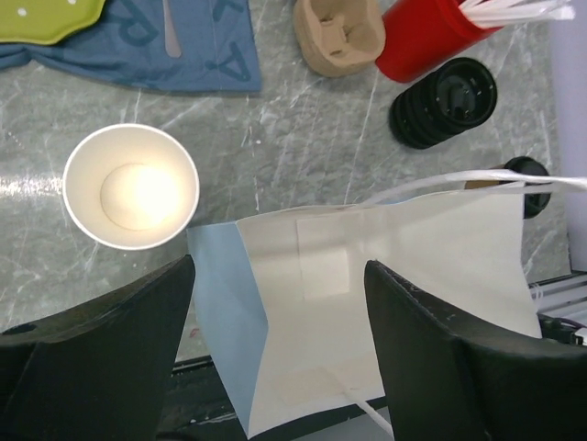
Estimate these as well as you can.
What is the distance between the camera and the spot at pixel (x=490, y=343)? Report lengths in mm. 67 millimeters
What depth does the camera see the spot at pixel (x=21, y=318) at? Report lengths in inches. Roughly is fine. 14 inches
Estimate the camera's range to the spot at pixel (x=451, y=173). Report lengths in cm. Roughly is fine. 56 centimeters
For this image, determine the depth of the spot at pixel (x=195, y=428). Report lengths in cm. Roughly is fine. 42 centimeters
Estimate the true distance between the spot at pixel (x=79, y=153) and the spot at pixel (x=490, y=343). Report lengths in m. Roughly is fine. 0.26 meters
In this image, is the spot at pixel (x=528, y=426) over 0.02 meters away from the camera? yes
